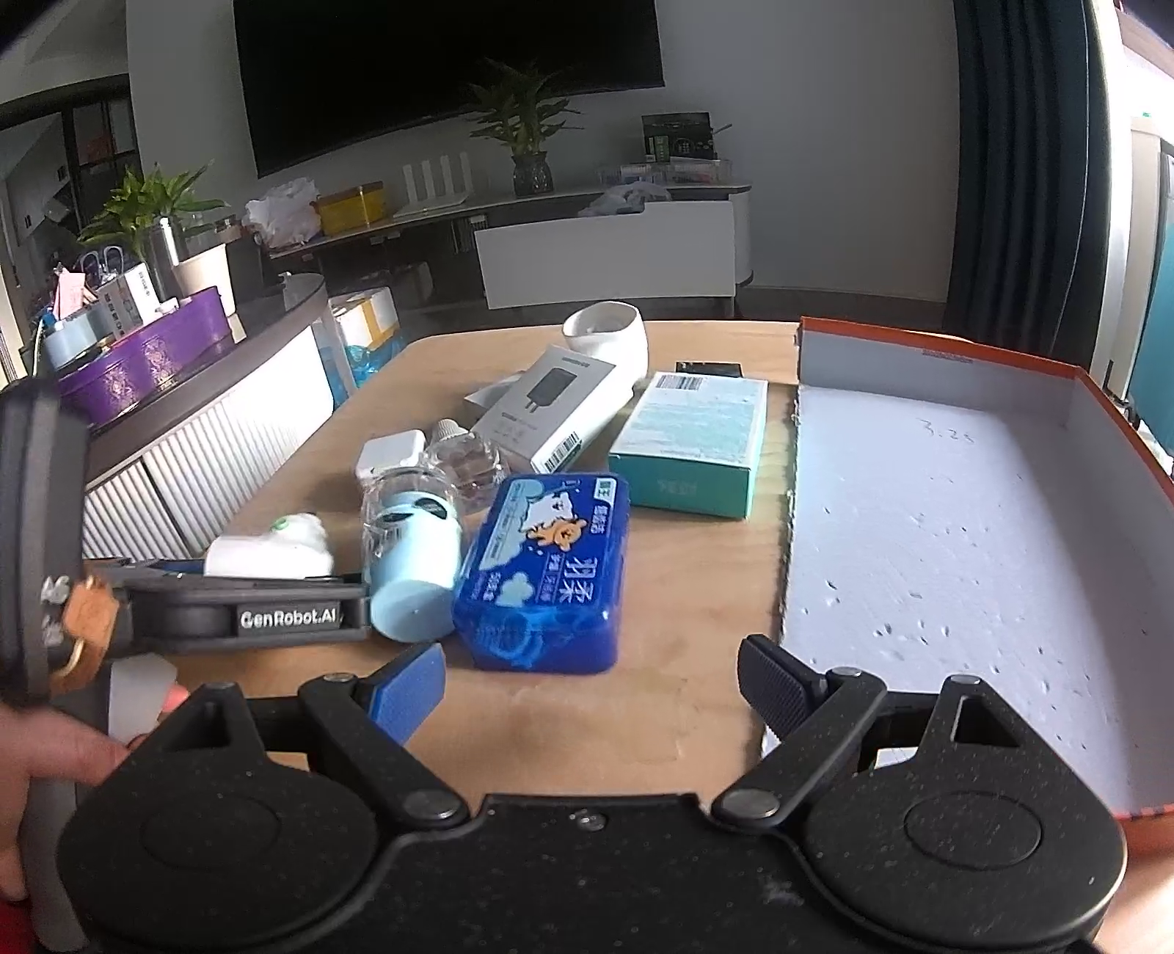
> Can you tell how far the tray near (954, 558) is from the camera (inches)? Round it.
8 inches
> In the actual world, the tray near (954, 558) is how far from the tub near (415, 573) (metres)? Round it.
0.23 metres
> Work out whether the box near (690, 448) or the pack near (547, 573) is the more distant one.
the box
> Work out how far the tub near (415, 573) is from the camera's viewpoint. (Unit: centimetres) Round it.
19 centimetres
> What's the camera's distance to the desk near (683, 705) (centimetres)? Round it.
18 centimetres
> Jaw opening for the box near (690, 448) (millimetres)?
68 millimetres
